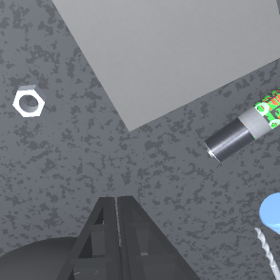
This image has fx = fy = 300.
[request] Tell me how far into the scene the battery at [272, 111] sits, measured from the camera. I need it in inches. Leave out the unit.
[reply] 4.2
[request] Next, the distance between the surface at [13, 79] and the cube at [168, 10]. I need it in inches. Leave out the unit.
[reply] 2.5
[request] Is the cube at [168, 10] more remote from the camera than the nut at [24, 107]?
[reply] No.
[request] Does the camera see the surface at [13, 79] from a shorter distance than the surface at [247, 183]?
[reply] Yes.
[request] What is the distance between the camera and the surface at [56, 117], in inches? Leave out the unit.
[reply] 4.3
[request] how far away is the surface at [70, 182] from the camera in this shot
I need it in inches. Leave out the unit.
[reply] 4.9
